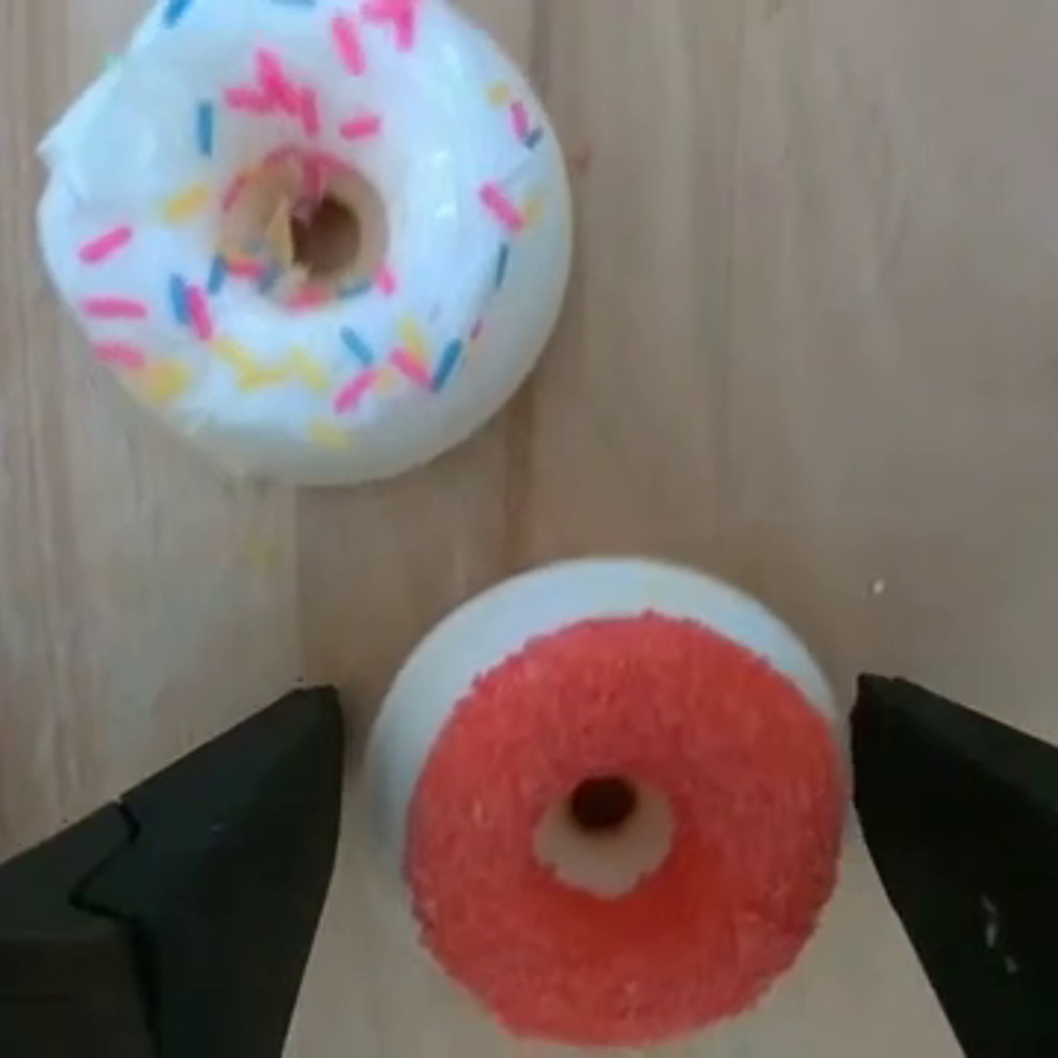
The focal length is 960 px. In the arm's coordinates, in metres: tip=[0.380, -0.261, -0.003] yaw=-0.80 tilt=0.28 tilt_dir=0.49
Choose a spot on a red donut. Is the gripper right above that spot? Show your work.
Red donut: at (624, 800)
Where the gripper would land: (586, 704)
Offset right in the picture ≈ 0.001 m
Offset up in the picture ≈ -0.006 m
Picture right, in the arm's axes = (cos(yaw), sin(yaw)) = (cos(-0.80), sin(-0.80)) = (0.697, -0.717)
Picture up, in the arm's axes = (-sin(yaw), cos(yaw)) = (0.717, 0.697)
Move = offset right * picture right + offset up * picture up = 0.001 * (0.697, -0.717) + (-0.006) * (0.717, 0.697) = (-0.004, -0.005) m
Target = tip + move = (0.380, -0.261) + (-0.004, -0.005) = (0.376, -0.266) m
Distance to move = sqrt((-0.004)^2 + (-0.005)^2) = 0.006 m
Lined up (within 0.02 m)? 0.006 < 0.02, so yes
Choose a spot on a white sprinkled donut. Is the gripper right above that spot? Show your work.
White sprinkled donut: at (310, 230)
Where the gripper would land: (586, 704)
Offset right in the picture ≈ -0.029 m
Offset up in the picture ≈ 0.050 m
Picture right, in the arm's axes = (cos(yaw), sin(yaw)) = (cos(-0.80), sin(-0.80)) = (0.697, -0.717)
Picture up, in the arm's axes = (-sin(yaw), cos(yaw)) = (0.717, 0.697)
Move = offset right * picture right + offset up * picture up = -0.029 * (0.697, -0.717) + 0.050 * (0.717, 0.697) = (0.016, 0.056) m
Target = tip + move = (0.380, -0.261) + (0.016, 0.056) = (0.396, -0.205) m
Distance to move = sqrt(0.016^2 + 0.056^2) = 0.058 m
Lined up (within 0.02 m)? 0.058 >= 0.02, so no
